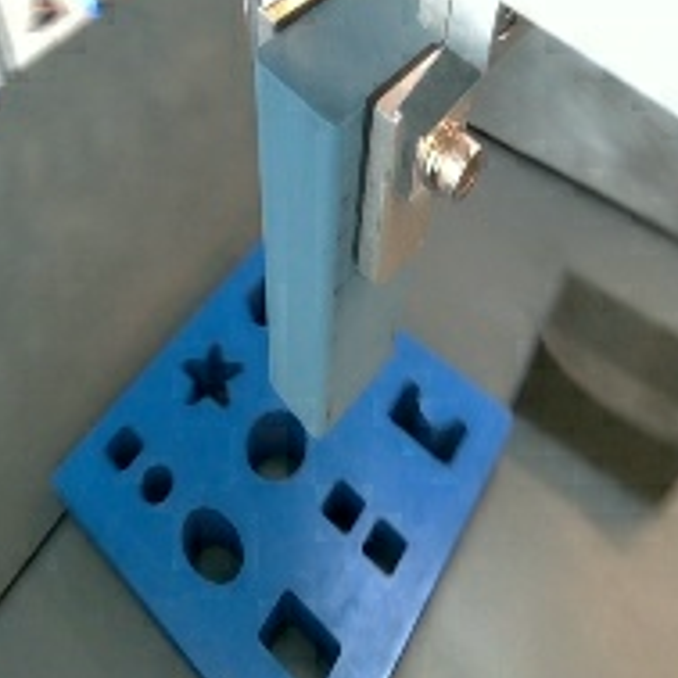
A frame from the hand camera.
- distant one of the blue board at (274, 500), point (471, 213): point (471, 213)
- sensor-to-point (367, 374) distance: 20 centimetres
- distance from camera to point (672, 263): 56 centimetres
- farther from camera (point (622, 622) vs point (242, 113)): point (242, 113)
